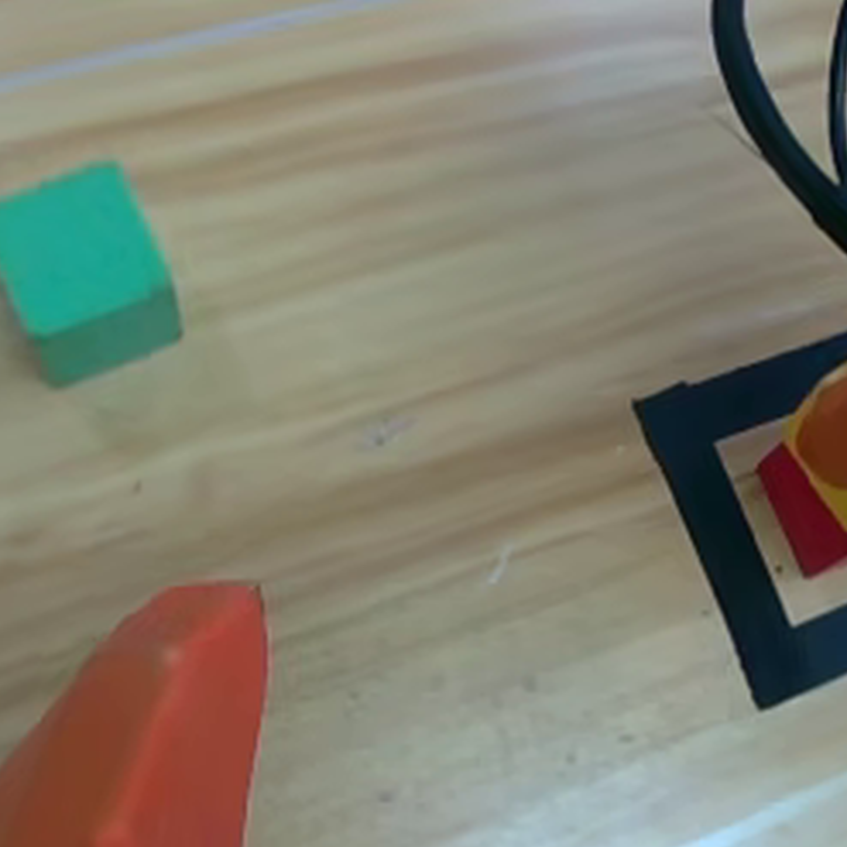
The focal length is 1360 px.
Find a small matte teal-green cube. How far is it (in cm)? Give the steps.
Position in the image: (77, 255)
Edge pixels: (45, 184), (121, 360)
Size in the image = sqrt((121 - 45)**2 + (360 - 184)**2) = 192 px
Actual size ~ 5.1 cm
Depth = focal length * actual size / size in the image = 1360 * 5.1 / 192 = 36.1 cm
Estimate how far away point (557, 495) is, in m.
0.41
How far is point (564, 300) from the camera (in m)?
0.42
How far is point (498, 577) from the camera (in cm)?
40.1
